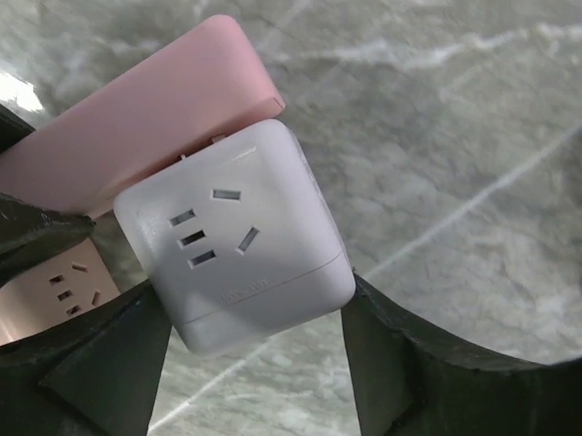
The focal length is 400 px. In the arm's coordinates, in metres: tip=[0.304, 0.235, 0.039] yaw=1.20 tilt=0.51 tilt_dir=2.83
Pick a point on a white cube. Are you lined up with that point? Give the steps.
White cube: pixel (240, 244)
Where the gripper would land: (254, 280)
Gap right in the picture ≈ -0.001 m
Gap up in the picture ≈ 0.027 m
Picture right, in the arm's axes = (cos(yaw), sin(yaw)) = (cos(1.20), sin(1.20)) = (0.362, 0.932)
Picture up, in the arm's axes = (-sin(yaw), cos(yaw)) = (-0.932, 0.362)
Move = gap right × picture right + gap up × picture up = -0.001 × (0.362, 0.932) + 0.027 × (-0.932, 0.362) = (-0.026, 0.009) m
Goal = tip + move = (0.304, 0.235) + (-0.026, 0.009) = (0.278, 0.244) m
Distance to move = √((-0.026)² + 0.009²) = 0.028 m
Lined up (within 0.02 m)? 0.028 ≥ 0.02, so no
